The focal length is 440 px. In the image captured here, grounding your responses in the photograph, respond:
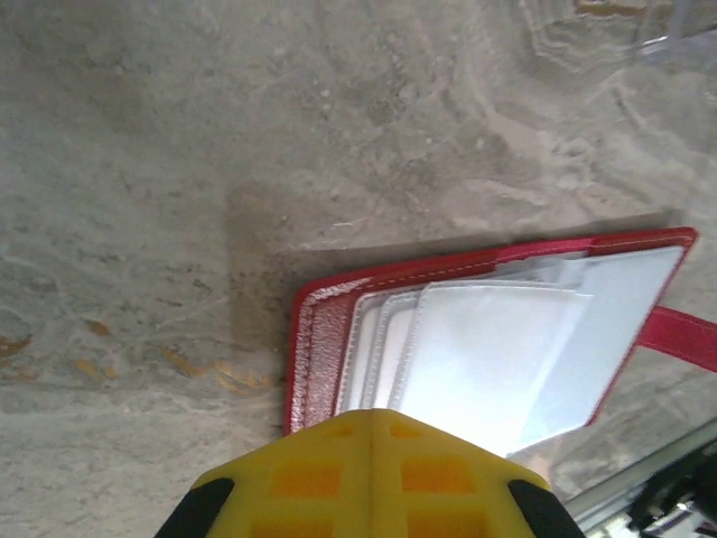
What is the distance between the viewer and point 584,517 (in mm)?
327

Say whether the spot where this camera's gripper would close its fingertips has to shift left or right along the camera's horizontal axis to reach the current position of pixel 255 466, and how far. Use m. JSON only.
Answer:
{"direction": "left", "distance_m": 0.018}

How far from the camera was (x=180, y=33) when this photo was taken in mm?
65

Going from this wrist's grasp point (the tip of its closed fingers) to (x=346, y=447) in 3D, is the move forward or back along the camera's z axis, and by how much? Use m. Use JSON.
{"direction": "back", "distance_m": 0.020}

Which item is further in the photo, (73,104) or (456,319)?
(456,319)

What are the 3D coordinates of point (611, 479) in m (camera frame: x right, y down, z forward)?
(0.177, 0.150, 0.312)

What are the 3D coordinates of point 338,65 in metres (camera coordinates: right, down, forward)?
(-0.004, -0.036, 0.078)

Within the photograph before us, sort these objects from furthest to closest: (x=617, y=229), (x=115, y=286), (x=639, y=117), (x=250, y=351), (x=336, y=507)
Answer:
(x=617, y=229)
(x=639, y=117)
(x=250, y=351)
(x=115, y=286)
(x=336, y=507)

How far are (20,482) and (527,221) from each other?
13.4 centimetres

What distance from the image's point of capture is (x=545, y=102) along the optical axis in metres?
0.11

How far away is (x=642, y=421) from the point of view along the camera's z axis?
0.907ft

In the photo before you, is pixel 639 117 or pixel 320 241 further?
pixel 639 117

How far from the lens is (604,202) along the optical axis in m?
0.14

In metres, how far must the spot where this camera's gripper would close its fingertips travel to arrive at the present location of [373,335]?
0.02

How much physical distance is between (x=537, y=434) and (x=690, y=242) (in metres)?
0.10

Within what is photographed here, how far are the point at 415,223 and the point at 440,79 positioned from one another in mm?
32

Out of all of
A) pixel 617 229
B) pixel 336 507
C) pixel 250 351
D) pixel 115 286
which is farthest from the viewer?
pixel 617 229

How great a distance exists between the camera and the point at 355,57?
0.08 meters

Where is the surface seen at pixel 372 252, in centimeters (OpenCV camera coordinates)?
(0.2, -0.4, 10.3)

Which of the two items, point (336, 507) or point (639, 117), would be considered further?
point (639, 117)

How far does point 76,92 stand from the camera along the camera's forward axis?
6.2cm

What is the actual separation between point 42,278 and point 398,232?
70 millimetres

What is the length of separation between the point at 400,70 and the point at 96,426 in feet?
0.31

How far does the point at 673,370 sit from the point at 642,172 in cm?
17.3

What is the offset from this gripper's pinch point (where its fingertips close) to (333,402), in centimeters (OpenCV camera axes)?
(-0.9, -0.1, 2.0)

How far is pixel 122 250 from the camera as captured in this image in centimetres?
7.6

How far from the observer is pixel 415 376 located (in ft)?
0.40
